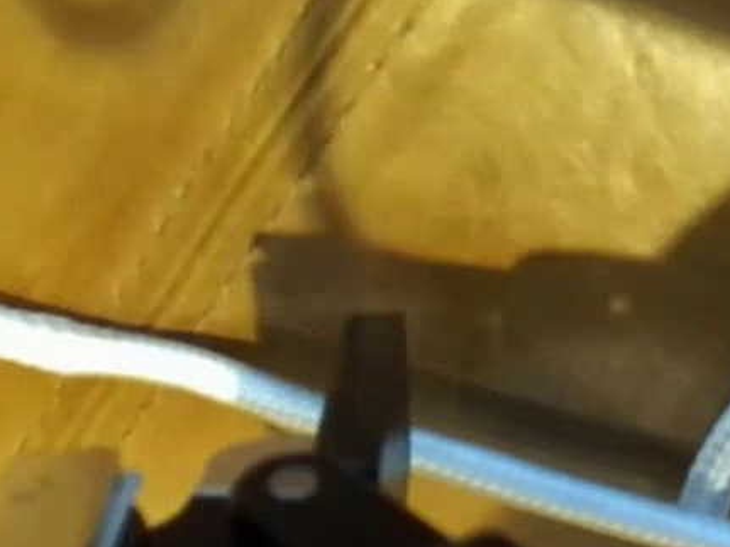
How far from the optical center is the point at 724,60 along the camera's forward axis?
14.4 centimetres

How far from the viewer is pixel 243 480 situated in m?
0.118

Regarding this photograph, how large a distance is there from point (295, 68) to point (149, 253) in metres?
0.033

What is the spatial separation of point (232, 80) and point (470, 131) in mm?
31

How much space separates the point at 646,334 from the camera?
156 millimetres

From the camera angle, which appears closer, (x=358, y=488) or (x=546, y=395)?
(x=358, y=488)

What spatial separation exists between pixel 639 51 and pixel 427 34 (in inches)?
1.03

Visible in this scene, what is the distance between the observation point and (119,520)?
11.2 cm

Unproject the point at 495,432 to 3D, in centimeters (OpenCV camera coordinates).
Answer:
(1.8, 2.1, 16.6)

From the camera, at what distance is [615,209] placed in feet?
0.501

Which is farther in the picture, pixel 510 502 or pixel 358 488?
pixel 510 502

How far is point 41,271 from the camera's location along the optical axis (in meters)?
0.177

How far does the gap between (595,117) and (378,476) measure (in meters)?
0.054

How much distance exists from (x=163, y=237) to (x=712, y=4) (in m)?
0.078

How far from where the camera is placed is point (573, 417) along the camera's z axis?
0.532ft

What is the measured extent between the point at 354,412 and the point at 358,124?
0.135ft

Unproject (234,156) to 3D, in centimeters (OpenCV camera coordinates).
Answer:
(-1.7, -1.5, 16.4)

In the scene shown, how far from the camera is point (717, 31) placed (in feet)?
0.469

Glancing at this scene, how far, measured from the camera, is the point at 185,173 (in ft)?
0.548

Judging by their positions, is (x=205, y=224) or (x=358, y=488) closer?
(x=358, y=488)

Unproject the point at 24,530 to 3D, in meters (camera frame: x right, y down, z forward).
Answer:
(-0.029, 0.022, 0.112)
